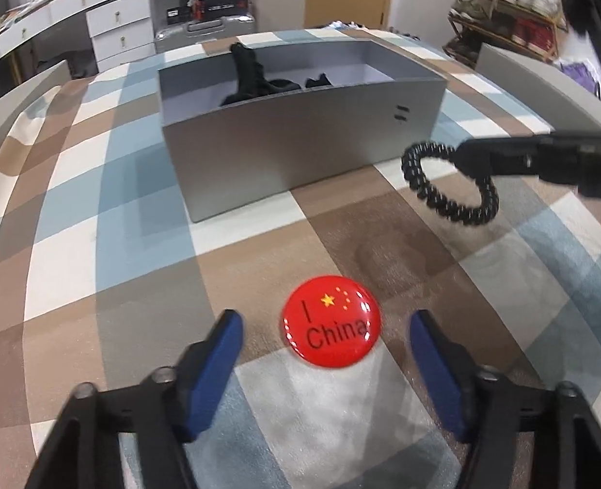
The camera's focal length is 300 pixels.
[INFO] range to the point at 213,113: 12.2 cm
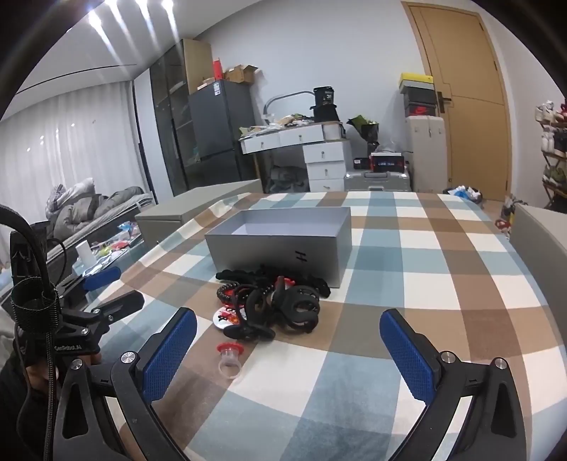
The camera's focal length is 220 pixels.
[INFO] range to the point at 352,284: 24.5 cm
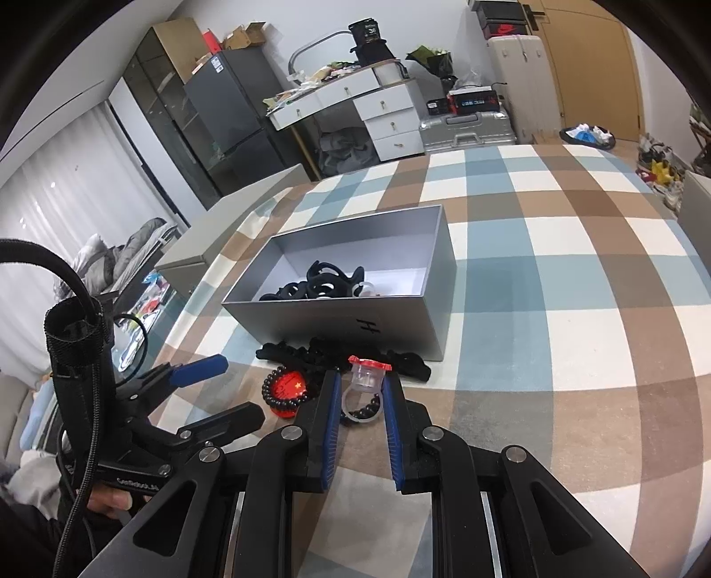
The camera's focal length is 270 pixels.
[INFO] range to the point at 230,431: 12.9 cm
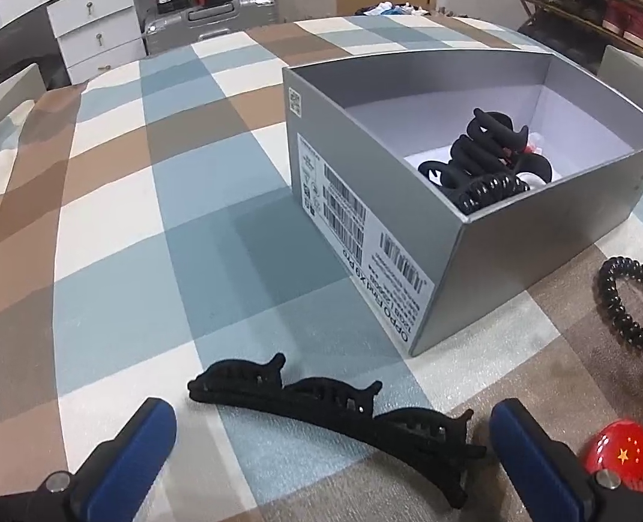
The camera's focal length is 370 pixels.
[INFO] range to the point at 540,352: 12.1 cm
